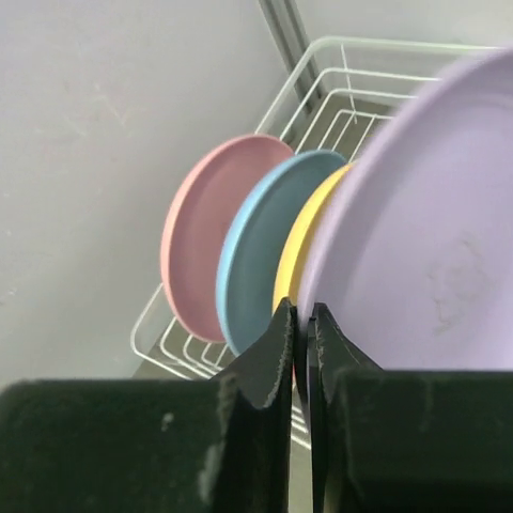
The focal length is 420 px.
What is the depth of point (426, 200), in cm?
16.5
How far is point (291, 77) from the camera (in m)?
0.516
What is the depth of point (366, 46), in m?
0.489
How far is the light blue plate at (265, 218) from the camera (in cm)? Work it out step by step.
True size ≈ 15.4 cm
Edges: (222, 331), (308, 152)
Size in the image = √((308 - 222)² + (331 - 152)²) = 199 px
Depth = focal length · true size / size in the image = 420 · 15.4 / 199 = 32.5 cm
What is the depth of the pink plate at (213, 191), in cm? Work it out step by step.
True size ≈ 16.8 cm
Edges: (179, 320), (248, 135)
Size in the image = √((248 - 179)² + (320 - 135)²) = 197 px
Depth = focal length · true size / size in the image = 420 · 16.8 / 197 = 35.8 cm
